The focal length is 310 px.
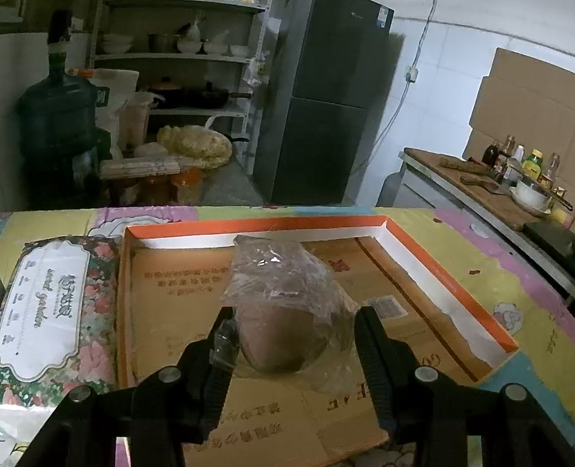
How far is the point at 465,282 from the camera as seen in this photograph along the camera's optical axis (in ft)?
1.108

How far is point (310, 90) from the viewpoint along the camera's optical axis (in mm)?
1726

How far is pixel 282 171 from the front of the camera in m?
2.004

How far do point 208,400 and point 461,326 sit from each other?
0.916 ft

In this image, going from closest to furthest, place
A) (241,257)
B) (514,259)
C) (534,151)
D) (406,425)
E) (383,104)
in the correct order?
(406,425) → (241,257) → (514,259) → (534,151) → (383,104)

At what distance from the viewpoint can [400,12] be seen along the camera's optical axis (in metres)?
1.695

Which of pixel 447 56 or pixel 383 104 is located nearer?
pixel 447 56

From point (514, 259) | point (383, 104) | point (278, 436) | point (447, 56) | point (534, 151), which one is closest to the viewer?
point (278, 436)

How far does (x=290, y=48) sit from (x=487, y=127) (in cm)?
123.4

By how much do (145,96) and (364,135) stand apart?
1.514 metres

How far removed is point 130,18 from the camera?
141.9 centimetres

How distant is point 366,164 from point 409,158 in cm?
116.6

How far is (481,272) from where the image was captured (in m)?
0.363

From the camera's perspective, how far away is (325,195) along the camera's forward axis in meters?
2.291

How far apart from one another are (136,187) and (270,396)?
838 mm

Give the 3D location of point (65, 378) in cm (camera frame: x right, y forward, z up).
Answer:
(-10.8, 11.0, -7.0)

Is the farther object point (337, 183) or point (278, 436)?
point (337, 183)

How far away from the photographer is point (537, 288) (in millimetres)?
356

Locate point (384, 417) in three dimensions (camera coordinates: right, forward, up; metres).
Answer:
(0.024, 0.067, -0.048)

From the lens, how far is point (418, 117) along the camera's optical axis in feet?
5.760

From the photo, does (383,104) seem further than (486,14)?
Yes

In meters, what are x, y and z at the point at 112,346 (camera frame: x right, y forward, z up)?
(-0.099, 0.147, -0.063)

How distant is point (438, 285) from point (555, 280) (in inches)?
26.05
